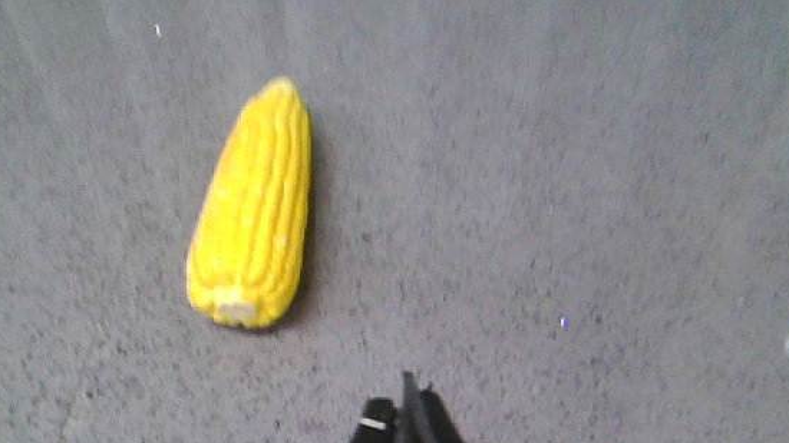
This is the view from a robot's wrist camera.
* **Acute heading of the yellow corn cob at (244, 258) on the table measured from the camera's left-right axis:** 87 deg
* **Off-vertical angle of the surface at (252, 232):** 79 deg
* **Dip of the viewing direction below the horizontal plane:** 43 deg
